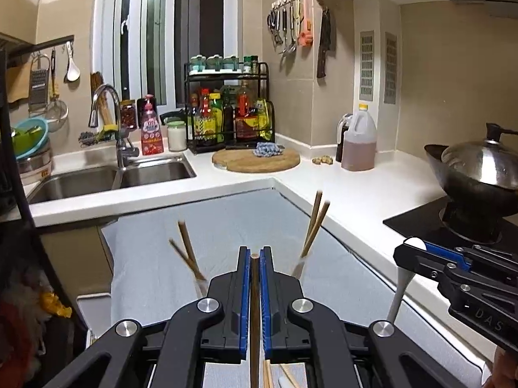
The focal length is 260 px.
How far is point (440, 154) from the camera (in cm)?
58.2
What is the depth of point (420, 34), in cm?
75.1
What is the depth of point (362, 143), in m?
0.88
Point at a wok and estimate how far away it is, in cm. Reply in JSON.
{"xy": [467, 194], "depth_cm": 41.9}
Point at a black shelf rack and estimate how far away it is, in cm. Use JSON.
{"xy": [199, 145], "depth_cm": 116.4}
